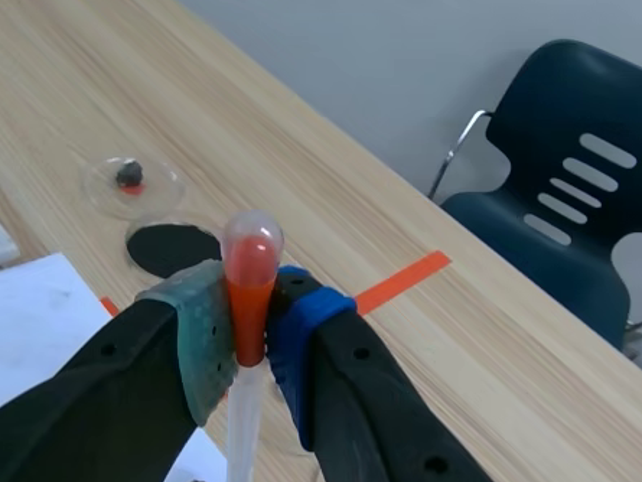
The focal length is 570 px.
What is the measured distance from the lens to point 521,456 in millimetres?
437

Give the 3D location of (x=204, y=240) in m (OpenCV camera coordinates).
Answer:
(-0.105, 0.000, 0.508)

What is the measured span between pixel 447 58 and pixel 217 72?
61.8 centimetres

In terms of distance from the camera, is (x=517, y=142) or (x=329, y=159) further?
(x=517, y=142)

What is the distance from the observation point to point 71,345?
0.392 meters

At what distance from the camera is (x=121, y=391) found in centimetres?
7.9

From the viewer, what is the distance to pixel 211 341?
4.28 inches

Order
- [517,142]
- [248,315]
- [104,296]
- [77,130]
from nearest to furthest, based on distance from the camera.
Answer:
[248,315]
[104,296]
[77,130]
[517,142]

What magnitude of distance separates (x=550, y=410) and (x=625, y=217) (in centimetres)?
80.5

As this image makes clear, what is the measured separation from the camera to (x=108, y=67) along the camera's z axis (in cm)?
67.9

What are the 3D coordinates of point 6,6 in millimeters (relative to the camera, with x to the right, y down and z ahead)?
(-397, -296, 712)

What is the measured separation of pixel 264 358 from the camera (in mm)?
124

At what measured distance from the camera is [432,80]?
4.025 ft

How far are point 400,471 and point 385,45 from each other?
48.65 inches

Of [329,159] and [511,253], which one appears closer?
[329,159]

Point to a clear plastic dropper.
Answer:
(238, 455)

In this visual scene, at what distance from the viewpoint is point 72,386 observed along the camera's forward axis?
0.075 m
